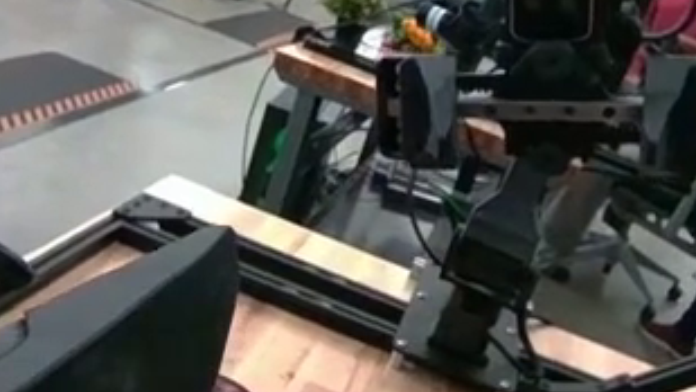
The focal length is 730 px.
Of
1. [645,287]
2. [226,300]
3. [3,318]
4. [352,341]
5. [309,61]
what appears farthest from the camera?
[645,287]

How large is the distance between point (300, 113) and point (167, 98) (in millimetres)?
1896

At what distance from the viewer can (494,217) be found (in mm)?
673

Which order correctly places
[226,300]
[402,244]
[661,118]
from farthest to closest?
[402,244] → [661,118] → [226,300]

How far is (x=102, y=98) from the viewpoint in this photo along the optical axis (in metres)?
3.409

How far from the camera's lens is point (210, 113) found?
3.625m

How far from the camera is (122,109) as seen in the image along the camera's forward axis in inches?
132.76

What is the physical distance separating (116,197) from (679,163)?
8.158ft

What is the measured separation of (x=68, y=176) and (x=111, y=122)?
56.3 centimetres

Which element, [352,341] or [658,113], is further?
[352,341]

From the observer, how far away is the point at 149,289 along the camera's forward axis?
0.087m

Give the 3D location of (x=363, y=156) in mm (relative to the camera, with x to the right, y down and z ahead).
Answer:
(66, -150, 2744)

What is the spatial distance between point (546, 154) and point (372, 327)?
0.391 metres

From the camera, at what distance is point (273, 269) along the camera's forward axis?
79.9cm

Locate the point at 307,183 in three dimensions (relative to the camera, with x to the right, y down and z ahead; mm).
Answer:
(-114, -41, 2238)

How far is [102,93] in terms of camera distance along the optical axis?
346.2cm

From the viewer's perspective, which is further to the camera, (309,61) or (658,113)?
(309,61)

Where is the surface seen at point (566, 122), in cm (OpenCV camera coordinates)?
(11.5, -3.8, 37.1)

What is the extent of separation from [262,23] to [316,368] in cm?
501.8

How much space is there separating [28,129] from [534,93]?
2.866 m

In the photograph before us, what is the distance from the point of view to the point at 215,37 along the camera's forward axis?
15.717ft

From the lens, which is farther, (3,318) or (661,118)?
(3,318)

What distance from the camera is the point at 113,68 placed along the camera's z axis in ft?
12.354
